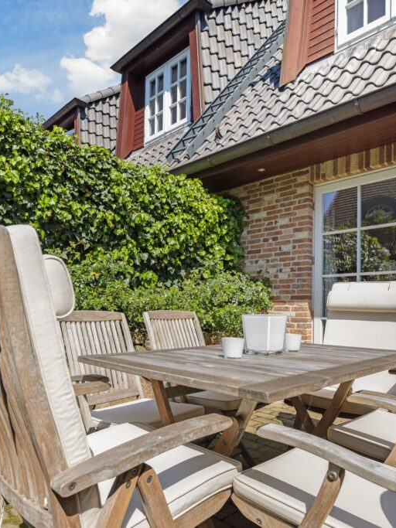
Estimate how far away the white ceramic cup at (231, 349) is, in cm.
204.3
